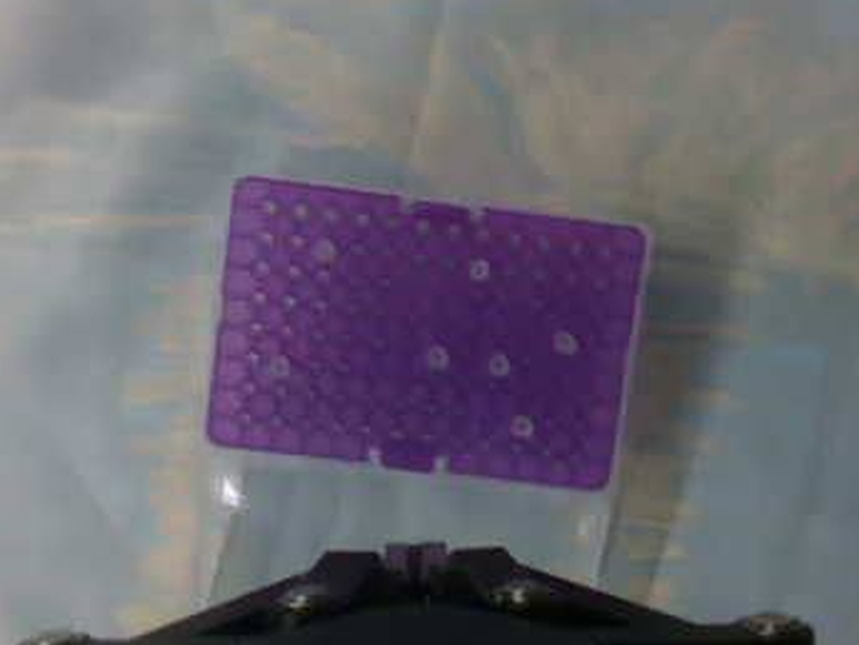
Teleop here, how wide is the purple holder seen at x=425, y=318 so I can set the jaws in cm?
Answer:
7.8 cm
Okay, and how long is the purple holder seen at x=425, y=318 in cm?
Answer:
11.9 cm
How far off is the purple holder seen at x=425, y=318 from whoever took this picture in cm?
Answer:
32.5 cm
